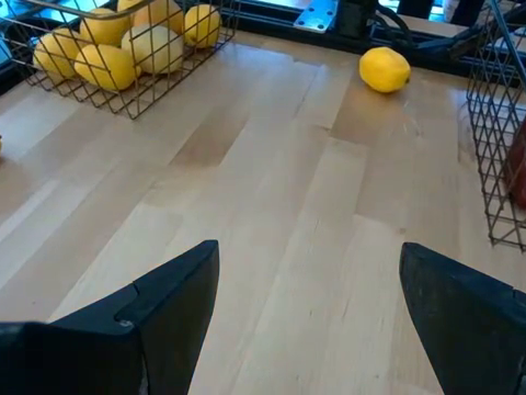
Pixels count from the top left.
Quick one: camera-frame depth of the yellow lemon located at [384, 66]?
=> 42.8 centimetres
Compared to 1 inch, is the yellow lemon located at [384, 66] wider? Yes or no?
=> yes
